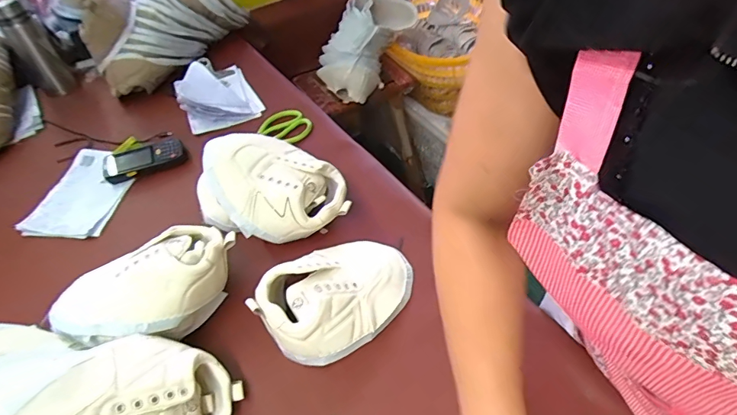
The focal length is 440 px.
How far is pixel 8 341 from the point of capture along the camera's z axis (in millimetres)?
484

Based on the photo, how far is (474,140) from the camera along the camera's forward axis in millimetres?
334

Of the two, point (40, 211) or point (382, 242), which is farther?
point (40, 211)

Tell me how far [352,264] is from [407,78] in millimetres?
838

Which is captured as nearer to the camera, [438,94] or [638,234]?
[638,234]

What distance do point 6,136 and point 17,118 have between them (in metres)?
0.049

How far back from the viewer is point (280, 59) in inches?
52.99

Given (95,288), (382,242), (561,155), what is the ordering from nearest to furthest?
(561,155) → (95,288) → (382,242)

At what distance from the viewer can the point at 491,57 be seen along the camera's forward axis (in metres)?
0.284

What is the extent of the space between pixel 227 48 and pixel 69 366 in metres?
0.898

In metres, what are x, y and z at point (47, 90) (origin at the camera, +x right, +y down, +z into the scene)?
(-0.863, -0.315, 1.186)

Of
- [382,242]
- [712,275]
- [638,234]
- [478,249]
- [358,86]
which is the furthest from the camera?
[358,86]

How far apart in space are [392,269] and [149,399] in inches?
12.91

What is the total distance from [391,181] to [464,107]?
16.50 inches

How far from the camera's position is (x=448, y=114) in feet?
4.809

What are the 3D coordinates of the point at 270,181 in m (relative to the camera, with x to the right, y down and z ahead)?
(-0.146, -0.039, 0.657)

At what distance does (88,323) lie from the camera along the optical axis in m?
0.532

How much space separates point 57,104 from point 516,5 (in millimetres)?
1281

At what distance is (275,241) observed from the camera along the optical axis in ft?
2.203

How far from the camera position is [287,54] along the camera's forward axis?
136.0 centimetres

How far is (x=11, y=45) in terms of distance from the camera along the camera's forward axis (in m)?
1.092

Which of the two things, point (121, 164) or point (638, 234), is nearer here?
point (638, 234)

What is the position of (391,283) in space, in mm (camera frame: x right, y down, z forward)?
(32, 105, 610)
